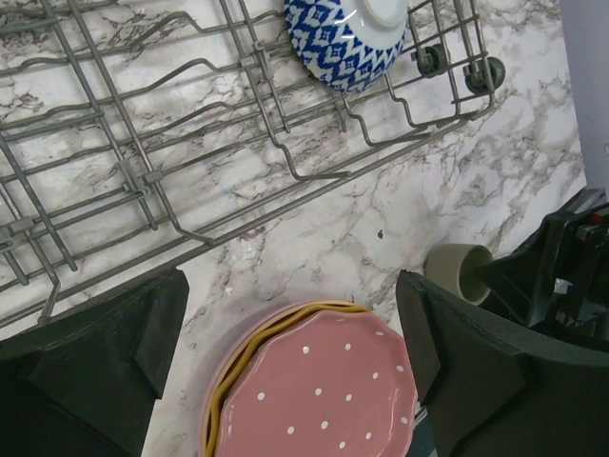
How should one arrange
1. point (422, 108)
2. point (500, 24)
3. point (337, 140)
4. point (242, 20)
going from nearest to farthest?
point (242, 20), point (337, 140), point (422, 108), point (500, 24)

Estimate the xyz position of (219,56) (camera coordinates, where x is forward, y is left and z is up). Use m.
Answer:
(0.293, 0.070, 0.140)

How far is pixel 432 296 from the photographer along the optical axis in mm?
114

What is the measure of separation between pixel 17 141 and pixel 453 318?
0.884ft

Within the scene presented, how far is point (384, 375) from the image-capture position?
0.347 meters

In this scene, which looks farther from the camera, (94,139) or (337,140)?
(337,140)

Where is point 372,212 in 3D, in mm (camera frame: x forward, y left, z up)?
(388, -67, 21)

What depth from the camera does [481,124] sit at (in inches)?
18.61

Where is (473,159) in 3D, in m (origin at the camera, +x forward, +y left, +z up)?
(0.468, -0.209, 0.093)

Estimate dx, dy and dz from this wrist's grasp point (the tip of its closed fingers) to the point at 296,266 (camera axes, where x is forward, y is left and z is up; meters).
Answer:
(0.195, 0.004, -0.012)

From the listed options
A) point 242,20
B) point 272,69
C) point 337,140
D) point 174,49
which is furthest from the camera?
point 337,140

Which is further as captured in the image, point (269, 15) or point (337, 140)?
point (337, 140)

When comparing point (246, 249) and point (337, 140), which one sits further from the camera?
point (337, 140)

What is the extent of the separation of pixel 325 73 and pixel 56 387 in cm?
29.9

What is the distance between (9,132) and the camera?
9.02 inches

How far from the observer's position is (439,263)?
1.373 ft

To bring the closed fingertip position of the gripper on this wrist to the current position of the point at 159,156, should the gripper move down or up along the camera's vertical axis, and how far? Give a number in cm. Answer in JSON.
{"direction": "up", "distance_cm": 7.6}

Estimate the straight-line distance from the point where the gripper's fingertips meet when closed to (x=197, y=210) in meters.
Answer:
0.169

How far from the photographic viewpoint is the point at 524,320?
12.47 inches

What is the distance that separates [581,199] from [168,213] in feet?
2.207

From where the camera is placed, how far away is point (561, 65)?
565 millimetres

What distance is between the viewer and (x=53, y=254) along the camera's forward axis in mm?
246

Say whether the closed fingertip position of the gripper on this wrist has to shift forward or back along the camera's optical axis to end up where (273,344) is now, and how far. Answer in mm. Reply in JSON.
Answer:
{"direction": "forward", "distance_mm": 123}

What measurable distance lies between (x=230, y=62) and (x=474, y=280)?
1.113 ft

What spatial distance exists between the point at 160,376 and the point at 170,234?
0.573 ft

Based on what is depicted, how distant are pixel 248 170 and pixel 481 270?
0.244 metres

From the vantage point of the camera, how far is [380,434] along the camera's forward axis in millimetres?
348
